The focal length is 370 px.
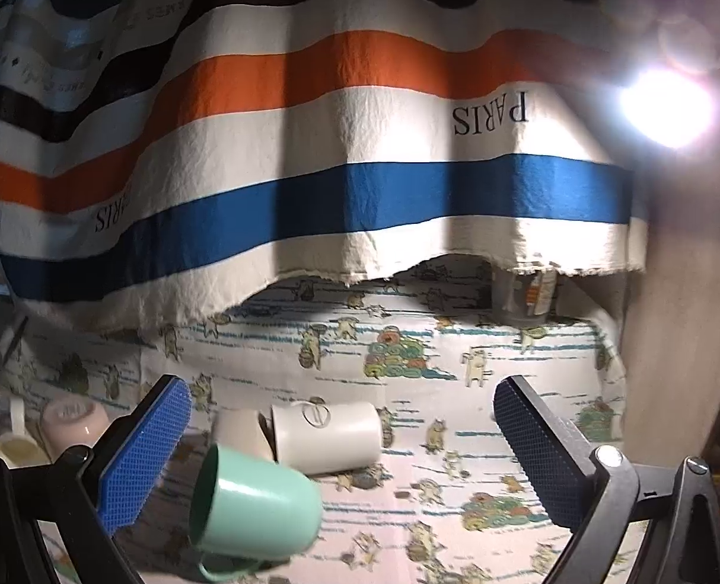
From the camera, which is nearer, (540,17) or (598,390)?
(540,17)

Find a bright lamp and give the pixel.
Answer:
[663, 109]

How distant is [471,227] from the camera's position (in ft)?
1.335

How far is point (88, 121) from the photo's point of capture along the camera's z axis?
34.9 cm

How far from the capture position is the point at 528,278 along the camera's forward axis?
14.97 inches

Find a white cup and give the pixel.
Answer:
(326, 435)

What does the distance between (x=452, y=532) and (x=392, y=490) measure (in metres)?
0.082

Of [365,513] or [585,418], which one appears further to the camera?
[585,418]

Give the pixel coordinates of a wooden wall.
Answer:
[681, 346]

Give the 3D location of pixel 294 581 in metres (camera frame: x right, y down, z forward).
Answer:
(-0.048, 0.232, 0.219)

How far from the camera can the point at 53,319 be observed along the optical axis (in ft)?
1.195

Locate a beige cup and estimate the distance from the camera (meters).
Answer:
(238, 432), 0.326 meters

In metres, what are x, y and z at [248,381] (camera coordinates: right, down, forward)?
(-0.138, 0.112, 0.430)

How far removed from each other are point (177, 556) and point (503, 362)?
0.398 metres

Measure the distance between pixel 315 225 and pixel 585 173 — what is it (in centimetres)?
28.3

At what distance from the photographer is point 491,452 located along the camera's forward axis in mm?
394

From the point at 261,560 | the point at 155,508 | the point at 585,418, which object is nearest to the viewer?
the point at 261,560

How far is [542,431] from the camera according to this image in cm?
7.9

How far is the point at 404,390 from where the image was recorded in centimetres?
41.9

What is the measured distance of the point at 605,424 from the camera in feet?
1.258

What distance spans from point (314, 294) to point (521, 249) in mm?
284
